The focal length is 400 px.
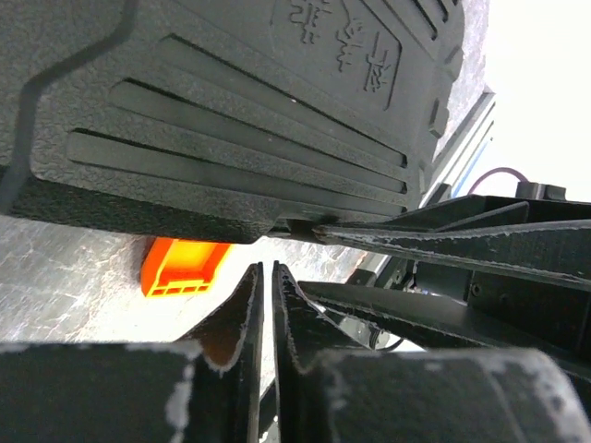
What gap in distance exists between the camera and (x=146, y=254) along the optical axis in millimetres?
167

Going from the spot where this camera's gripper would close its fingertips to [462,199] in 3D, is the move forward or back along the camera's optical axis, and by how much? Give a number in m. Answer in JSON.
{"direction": "forward", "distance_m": 0.023}

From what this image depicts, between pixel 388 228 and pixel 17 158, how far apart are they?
11.4cm

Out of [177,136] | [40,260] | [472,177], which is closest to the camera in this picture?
[177,136]

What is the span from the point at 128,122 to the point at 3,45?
0.024 m

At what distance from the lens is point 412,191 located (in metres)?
0.205

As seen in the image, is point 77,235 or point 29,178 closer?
point 29,178

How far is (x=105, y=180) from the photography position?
0.248 ft

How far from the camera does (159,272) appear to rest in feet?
0.533

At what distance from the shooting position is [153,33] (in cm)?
7.7

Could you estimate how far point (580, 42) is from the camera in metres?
0.489

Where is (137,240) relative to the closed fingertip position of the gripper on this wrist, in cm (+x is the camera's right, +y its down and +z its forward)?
(-5.5, -1.1, 1.2)

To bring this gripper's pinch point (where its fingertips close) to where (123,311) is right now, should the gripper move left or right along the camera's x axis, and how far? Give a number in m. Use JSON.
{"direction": "left", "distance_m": 0.062}

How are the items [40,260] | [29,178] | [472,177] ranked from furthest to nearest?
[472,177] → [40,260] → [29,178]

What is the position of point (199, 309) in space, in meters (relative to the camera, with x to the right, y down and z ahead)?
(-0.049, 0.045, 0.201)

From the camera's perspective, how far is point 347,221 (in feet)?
0.523

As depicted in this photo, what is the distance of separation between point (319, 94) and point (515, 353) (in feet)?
0.345

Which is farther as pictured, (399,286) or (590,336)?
(399,286)

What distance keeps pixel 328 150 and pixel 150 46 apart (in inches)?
2.88

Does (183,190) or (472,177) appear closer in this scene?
(183,190)

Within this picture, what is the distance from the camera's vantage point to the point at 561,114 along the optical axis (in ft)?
1.826

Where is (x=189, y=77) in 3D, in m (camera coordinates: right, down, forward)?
(-0.023, -0.032, 0.086)

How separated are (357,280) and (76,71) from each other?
1.009 feet

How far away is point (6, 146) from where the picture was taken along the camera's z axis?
2.40 inches

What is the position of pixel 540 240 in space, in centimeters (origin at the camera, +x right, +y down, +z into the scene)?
(6.9, 0.5, 11.7)

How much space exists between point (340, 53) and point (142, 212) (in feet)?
0.281

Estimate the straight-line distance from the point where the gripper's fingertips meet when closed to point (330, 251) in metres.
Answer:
0.152
